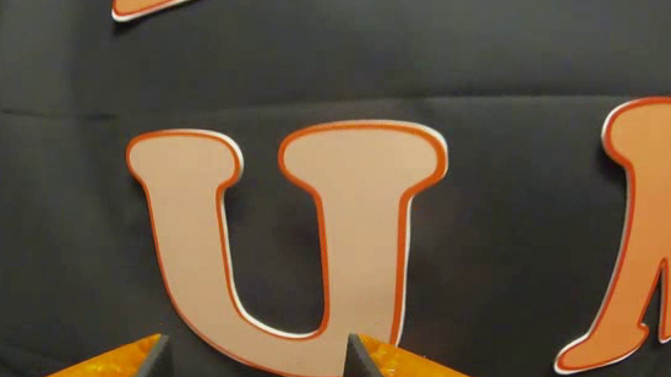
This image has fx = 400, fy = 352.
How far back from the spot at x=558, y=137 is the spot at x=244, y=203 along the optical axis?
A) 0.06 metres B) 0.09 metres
A) 0.06 metres
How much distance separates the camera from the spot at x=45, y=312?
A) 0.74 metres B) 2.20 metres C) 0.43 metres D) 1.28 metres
C) 0.43 metres
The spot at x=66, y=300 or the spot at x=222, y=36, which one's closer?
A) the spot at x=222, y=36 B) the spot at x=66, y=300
A) the spot at x=222, y=36
